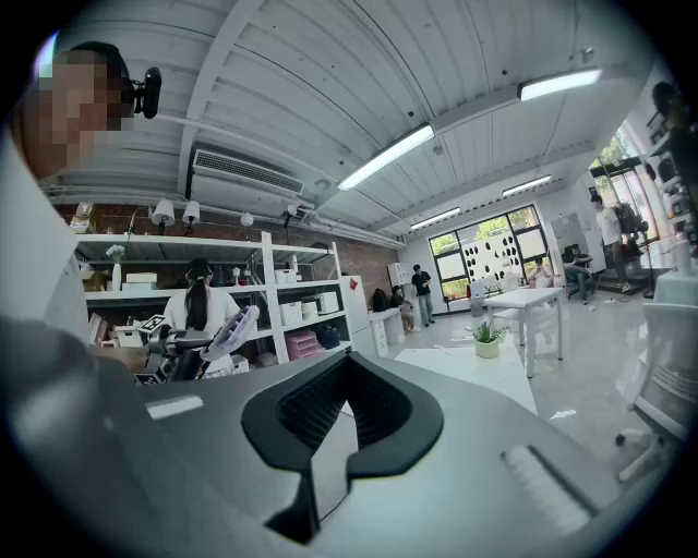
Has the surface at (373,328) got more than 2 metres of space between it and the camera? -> yes
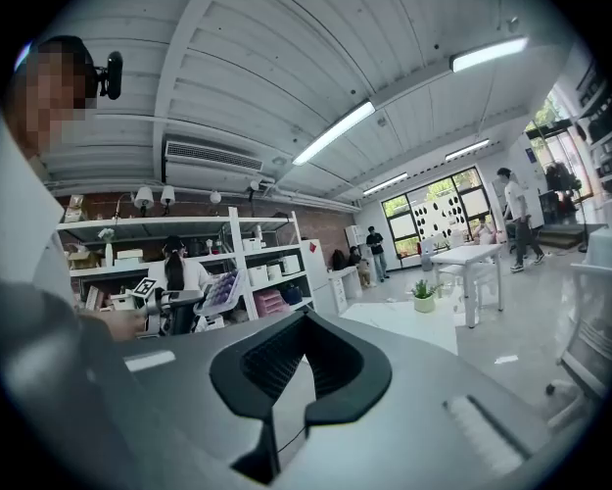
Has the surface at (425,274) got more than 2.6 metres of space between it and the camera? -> yes
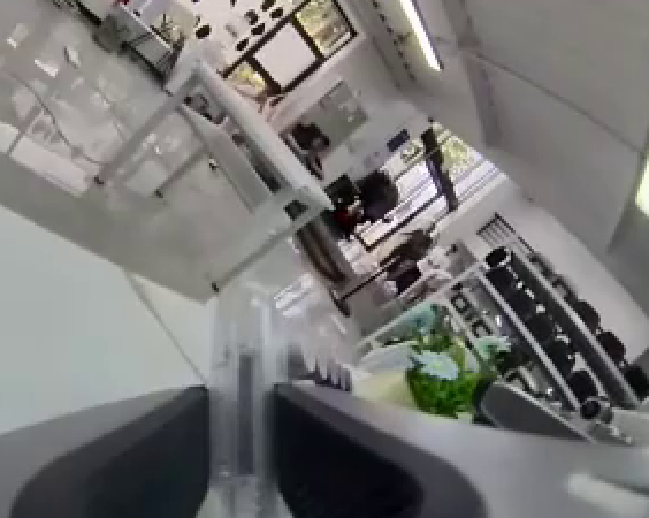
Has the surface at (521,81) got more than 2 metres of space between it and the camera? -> yes
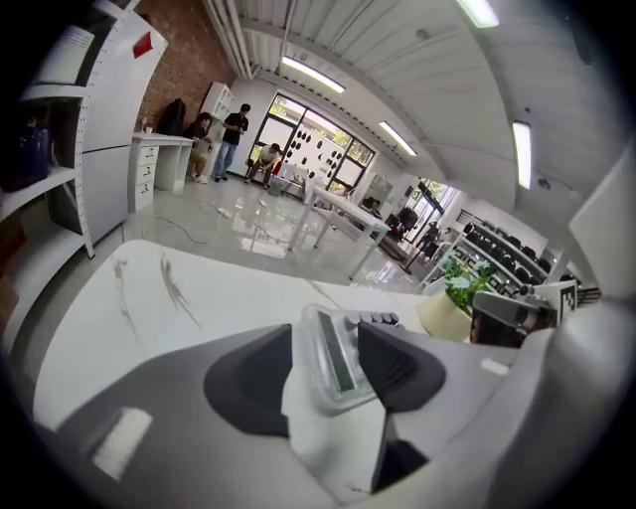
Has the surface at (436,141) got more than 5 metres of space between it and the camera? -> no
